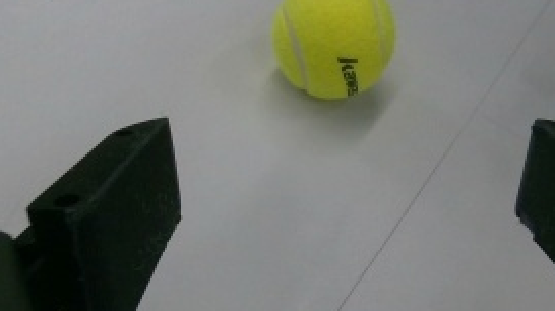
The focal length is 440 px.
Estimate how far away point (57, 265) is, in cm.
7.0
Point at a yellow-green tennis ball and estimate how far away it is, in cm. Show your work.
Location: (334, 27)
Opposite edges: (279, 8), (387, 62)
Size in pixels = sqrt((387 - 279)^2 + (62 - 8)^2) = 121 px
Real size ≈ 6.2 cm
Depth = focal length * real size / size in pixels = 440 * 6.2 / 121 = 22.5 cm
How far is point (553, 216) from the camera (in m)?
0.090
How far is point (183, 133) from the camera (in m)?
0.232
